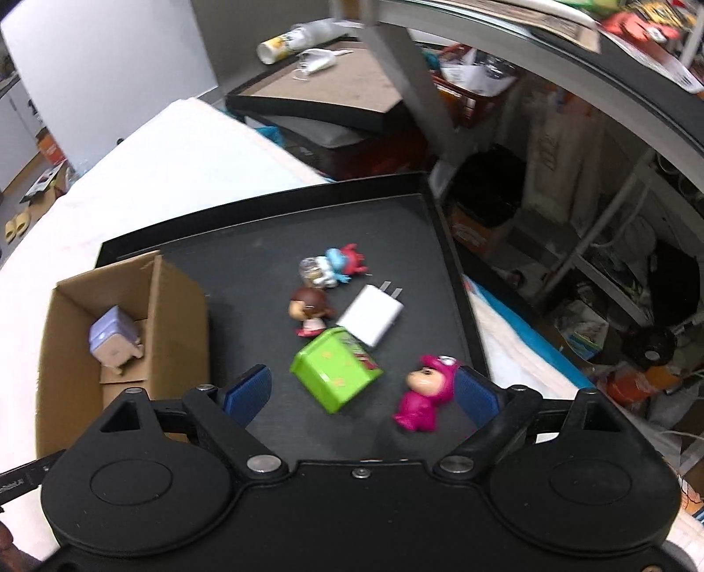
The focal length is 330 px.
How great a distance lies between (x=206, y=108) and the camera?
1.614 feet

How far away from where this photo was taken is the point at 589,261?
0.527 m

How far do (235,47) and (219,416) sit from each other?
807 millimetres

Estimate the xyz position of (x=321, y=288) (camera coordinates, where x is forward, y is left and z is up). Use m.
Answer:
(0.295, 0.036, 0.004)

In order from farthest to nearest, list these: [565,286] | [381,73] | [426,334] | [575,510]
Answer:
[565,286] > [381,73] > [426,334] > [575,510]

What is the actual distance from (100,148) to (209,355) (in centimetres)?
148.6

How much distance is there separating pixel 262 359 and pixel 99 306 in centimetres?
18.1

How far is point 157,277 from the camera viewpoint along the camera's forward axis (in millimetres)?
206

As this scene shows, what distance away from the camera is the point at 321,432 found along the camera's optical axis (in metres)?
0.249

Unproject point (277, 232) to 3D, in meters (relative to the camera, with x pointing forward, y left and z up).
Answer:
(0.334, 0.089, 0.064)

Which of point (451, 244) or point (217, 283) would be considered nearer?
point (451, 244)

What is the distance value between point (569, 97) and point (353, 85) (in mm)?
385

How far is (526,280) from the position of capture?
2.703ft

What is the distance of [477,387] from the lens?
0.103m

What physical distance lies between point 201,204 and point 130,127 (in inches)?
51.76

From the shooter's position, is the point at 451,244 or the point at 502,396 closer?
the point at 502,396

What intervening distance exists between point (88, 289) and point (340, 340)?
24.1 centimetres

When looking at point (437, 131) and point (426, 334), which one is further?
point (437, 131)

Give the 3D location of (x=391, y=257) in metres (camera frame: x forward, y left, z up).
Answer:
(0.315, -0.029, 0.034)

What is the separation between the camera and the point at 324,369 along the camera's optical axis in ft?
0.745

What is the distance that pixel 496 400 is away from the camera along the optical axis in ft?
0.297

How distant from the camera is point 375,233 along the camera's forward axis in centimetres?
32.8

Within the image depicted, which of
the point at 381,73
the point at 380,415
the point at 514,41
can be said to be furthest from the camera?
the point at 381,73
